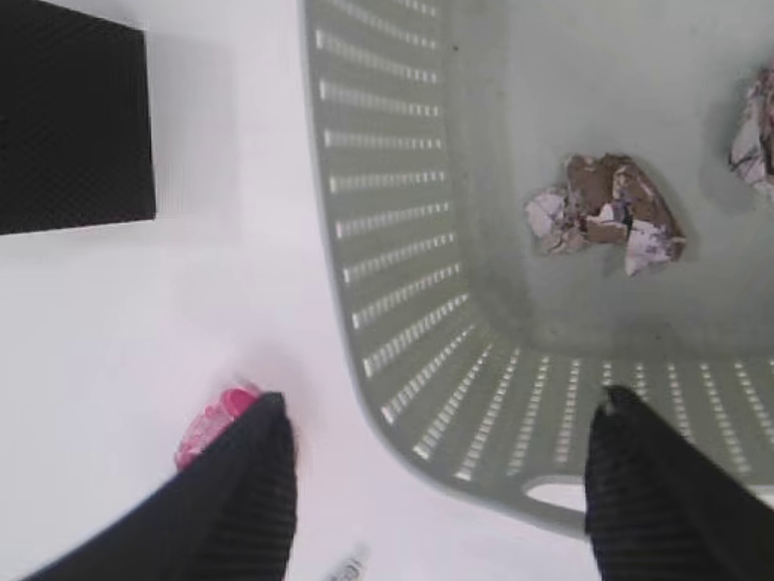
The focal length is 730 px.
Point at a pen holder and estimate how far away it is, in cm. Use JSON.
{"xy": [51, 111], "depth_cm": 23.5}
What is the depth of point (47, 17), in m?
0.23
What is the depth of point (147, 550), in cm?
7.5
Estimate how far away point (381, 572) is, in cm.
28.0
